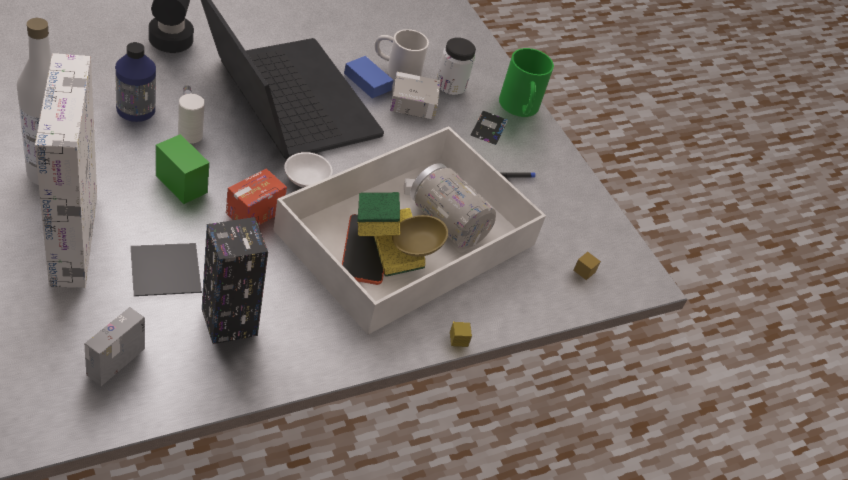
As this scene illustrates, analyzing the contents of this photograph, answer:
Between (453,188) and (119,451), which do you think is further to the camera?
(453,188)

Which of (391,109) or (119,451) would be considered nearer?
(119,451)

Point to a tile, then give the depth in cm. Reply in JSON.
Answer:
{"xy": [165, 269], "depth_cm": 167.7}

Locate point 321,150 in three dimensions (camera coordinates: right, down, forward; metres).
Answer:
(-0.187, -0.163, 1.931)

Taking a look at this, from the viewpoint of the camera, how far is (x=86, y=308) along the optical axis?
1.601 meters

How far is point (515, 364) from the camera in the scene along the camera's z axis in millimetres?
2767

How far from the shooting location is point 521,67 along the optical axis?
212.9 centimetres

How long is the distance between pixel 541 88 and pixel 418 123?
0.832ft

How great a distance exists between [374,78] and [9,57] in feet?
2.222

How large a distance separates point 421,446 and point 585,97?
1560 mm

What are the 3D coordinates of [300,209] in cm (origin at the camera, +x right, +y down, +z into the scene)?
(-20.8, -5.1, 178.5)

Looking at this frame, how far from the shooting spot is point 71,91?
148.9 cm

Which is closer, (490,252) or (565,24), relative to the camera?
(490,252)

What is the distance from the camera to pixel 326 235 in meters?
1.793

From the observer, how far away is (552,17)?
12.841 ft

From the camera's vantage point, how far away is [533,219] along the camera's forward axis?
181.1 cm

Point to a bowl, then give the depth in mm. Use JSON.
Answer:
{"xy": [307, 168], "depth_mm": 1893}

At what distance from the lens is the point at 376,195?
1.781 metres

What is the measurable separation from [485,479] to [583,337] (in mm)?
553
